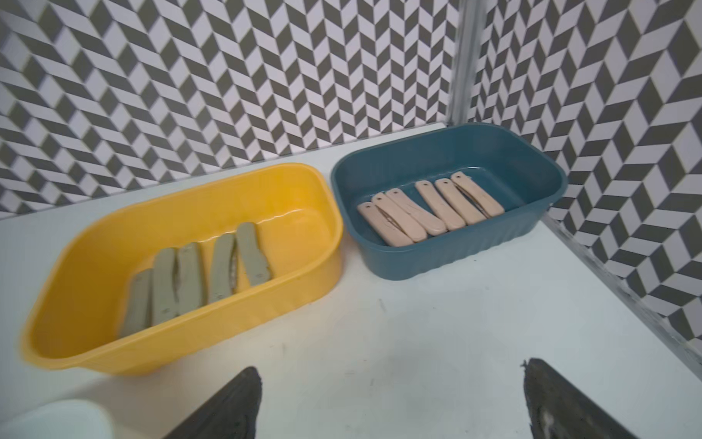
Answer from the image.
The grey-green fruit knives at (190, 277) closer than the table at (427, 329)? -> Nope.
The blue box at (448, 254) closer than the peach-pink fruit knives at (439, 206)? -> Yep.
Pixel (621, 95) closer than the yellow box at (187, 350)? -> Nope.
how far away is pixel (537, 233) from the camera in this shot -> ~29.3 centimetres.
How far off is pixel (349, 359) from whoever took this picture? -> ~22.1 centimetres.
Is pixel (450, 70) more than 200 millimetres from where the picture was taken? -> Yep.
